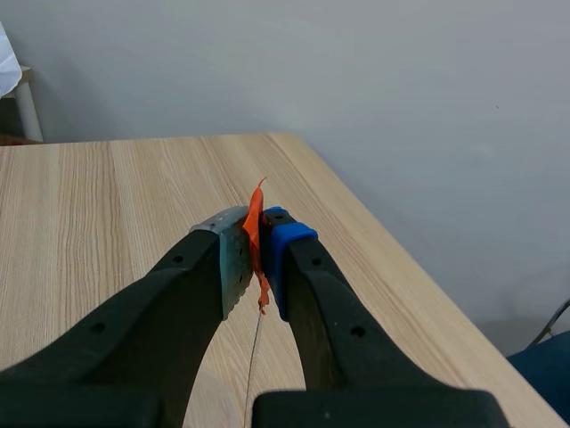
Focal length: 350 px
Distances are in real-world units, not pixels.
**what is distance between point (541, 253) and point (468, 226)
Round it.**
Approximately 22 centimeters.

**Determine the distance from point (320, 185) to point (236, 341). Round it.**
Straight line: 36 centimeters.

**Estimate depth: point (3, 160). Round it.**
Its depth is about 54 centimeters.

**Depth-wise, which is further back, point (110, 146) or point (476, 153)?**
Point (476, 153), I'd say.

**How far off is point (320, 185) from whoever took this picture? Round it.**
Around 67 centimeters.

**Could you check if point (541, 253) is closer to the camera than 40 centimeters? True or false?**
false

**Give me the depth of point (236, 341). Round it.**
Depth: 39 centimeters.

